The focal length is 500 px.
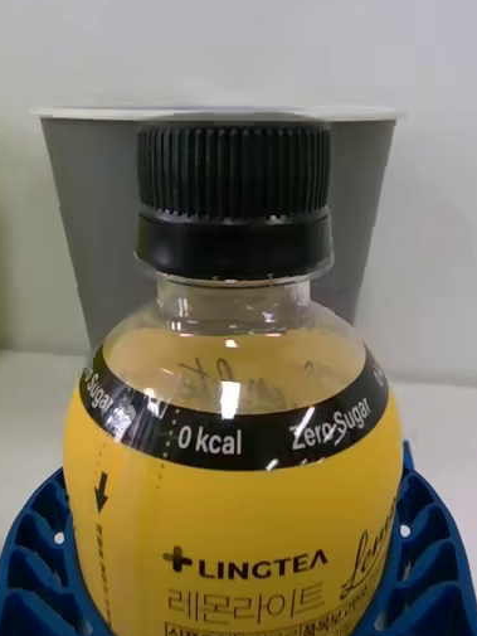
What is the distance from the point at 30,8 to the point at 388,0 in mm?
254

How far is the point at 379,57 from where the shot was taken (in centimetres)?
33.0

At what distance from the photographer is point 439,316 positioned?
416 millimetres

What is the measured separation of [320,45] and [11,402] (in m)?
0.36

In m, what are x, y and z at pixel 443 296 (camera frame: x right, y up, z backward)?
(0.169, 0.018, -0.407)

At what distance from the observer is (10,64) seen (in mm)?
364

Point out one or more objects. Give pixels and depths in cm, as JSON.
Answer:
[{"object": "gray bin", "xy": [83, 226], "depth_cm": 24.3}, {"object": "yellow-labelled plastic bottle", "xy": [235, 489], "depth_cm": 7.9}]

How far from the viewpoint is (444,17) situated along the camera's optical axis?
315mm

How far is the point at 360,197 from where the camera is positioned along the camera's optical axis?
0.25 meters

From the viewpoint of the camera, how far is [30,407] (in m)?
0.40

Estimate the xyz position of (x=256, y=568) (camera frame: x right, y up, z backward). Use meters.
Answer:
(0.003, -0.040, -0.082)

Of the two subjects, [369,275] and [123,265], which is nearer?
[123,265]

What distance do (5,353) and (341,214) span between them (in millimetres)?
373

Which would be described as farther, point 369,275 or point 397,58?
point 369,275

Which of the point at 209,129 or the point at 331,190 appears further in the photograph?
the point at 331,190

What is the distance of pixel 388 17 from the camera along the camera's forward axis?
31.9 centimetres

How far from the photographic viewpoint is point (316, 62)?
1.103 ft

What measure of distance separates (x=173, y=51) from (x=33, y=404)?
29.5 centimetres
